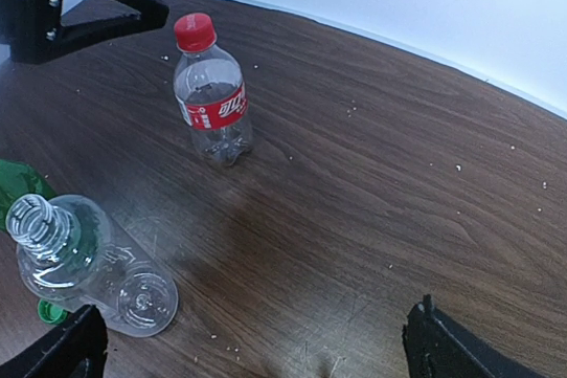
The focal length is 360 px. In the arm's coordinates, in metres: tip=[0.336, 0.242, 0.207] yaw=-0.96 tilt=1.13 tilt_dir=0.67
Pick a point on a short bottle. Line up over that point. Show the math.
Short bottle: pixel (2, 180)
Spot straight below the gripper: (286, 371)
Error right in the image ≈ -0.202 m
Error up in the image ≈ 0.106 m
Image right, in the arm's axes = (cos(yaw), sin(yaw)) = (cos(-0.96), sin(-0.96)) = (0.574, -0.819)
Image up, in the arm's axes = (-sin(yaw), cos(yaw)) = (0.819, 0.574)
Move = error right × image right + error up × image up = -0.202 × (0.574, -0.819) + 0.106 × (0.819, 0.574) = (-0.029, 0.226) m
Goal = tip + move = (0.336, 0.242) + (-0.029, 0.226) = (0.307, 0.468) m
Distance to move = √((-0.029)² + 0.226²) = 0.228 m
Lined up before moving (within 0.02 m)? 0.228 ≥ 0.02, so no
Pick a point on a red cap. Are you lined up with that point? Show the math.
Red cap: pixel (196, 32)
Spot straight below the gripper: (286, 371)
Error right in the image ≈ -0.047 m
Error up in the image ≈ 0.209 m
Image right, in the arm's axes = (cos(yaw), sin(yaw)) = (cos(-0.96), sin(-0.96)) = (0.574, -0.819)
Image up, in the arm's axes = (-sin(yaw), cos(yaw)) = (0.819, 0.574)
Move = error right × image right + error up × image up = -0.047 × (0.574, -0.819) + 0.209 × (0.819, 0.574) = (0.144, 0.158) m
Goal = tip + move = (0.336, 0.242) + (0.144, 0.158) = (0.480, 0.400) m
Distance to move = √(0.144² + 0.158²) = 0.214 m
Lined up (within 0.02 m)? 0.214 ≥ 0.02, so no
